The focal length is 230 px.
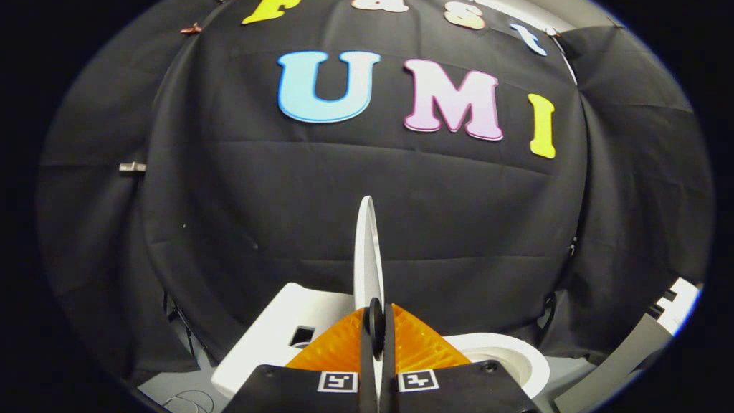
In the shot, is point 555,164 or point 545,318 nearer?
point 555,164

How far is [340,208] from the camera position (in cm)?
68.6

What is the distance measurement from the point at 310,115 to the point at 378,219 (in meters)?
0.413

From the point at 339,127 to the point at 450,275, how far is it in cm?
65.9

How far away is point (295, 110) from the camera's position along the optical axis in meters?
0.634

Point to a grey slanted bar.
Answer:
[612,370]

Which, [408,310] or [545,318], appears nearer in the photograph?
[408,310]

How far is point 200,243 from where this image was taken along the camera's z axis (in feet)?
2.222

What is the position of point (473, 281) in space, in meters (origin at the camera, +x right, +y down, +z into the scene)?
(0.386, 0.312, 0.754)

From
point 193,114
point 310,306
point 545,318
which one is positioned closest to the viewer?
point 310,306

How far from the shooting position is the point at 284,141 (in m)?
0.643

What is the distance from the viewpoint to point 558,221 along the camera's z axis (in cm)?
77.2

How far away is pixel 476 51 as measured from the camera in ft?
2.166

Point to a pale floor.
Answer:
(165, 387)

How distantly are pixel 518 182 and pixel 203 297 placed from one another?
132.1cm

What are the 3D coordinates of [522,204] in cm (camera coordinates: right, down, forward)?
(58.2, -1.3, 74.3)

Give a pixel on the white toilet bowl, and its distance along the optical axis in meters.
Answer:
(516, 366), 0.360 meters

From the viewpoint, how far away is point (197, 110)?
1.913 feet

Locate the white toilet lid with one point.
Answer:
(368, 256)

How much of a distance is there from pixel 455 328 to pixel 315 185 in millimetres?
811

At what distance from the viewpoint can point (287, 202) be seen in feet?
2.186
